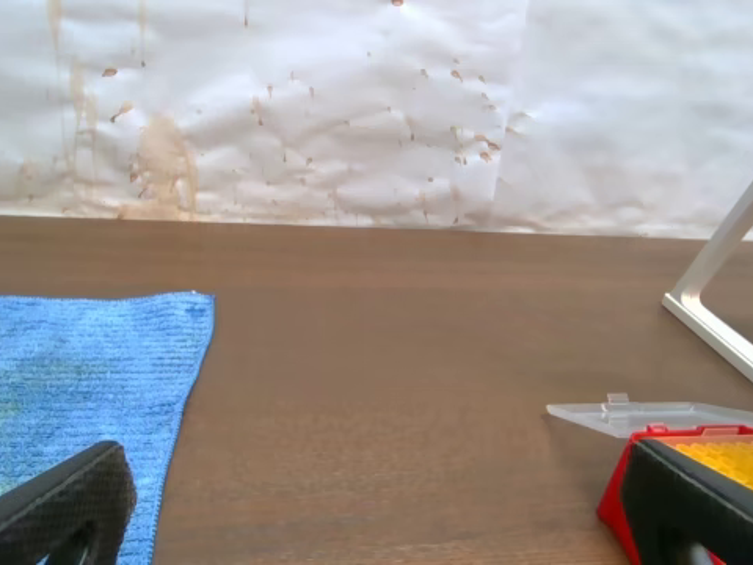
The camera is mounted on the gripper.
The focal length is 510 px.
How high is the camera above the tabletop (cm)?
roughly 25.3 centimetres
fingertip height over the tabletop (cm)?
roughly 17.4 centimetres
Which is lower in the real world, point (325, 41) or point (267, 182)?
point (267, 182)
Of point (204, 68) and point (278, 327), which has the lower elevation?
point (278, 327)
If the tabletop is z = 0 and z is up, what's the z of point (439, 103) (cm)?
roughly 14.9 centimetres
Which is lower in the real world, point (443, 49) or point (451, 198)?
point (451, 198)
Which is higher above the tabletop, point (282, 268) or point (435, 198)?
point (435, 198)
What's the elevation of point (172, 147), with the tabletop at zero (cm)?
roughly 8.4 centimetres
